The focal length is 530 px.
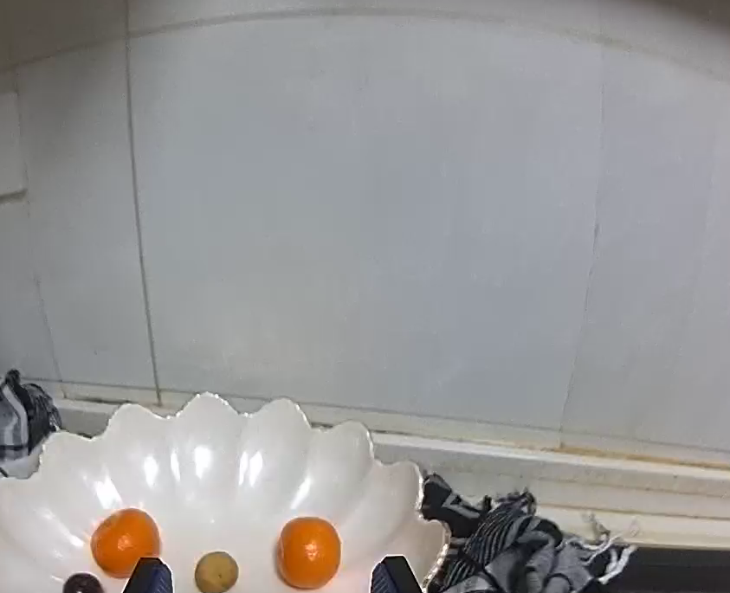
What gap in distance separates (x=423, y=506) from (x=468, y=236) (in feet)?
0.633

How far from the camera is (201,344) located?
16.19 inches

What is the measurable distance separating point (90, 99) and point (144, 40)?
0.063 meters

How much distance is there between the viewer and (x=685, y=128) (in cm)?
32.4

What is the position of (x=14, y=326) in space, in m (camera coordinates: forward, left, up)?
(0.422, 0.323, -0.013)

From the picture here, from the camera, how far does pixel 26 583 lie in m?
0.234

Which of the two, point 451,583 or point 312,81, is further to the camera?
point 312,81

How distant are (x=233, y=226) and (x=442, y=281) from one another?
154 millimetres

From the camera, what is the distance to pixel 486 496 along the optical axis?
39.9cm

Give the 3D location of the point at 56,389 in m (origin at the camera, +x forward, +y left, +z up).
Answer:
(0.437, 0.288, -0.077)

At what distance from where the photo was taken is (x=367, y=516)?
33.2cm

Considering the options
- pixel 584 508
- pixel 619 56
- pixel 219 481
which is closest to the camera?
pixel 619 56

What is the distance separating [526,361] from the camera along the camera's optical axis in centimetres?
38.8

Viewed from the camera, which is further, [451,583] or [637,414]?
[637,414]

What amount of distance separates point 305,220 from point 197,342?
13.3 centimetres

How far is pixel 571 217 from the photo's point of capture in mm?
355

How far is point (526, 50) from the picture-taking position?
1.066 ft

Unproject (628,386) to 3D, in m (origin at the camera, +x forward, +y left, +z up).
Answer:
(0.384, -0.211, -0.058)

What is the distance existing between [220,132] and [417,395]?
0.243 metres

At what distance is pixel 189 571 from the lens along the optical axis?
0.964 ft

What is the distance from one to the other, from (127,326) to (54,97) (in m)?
0.206

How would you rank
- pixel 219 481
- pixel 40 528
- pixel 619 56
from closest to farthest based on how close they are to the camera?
pixel 40 528, pixel 619 56, pixel 219 481

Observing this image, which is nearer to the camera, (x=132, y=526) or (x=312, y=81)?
(x=132, y=526)
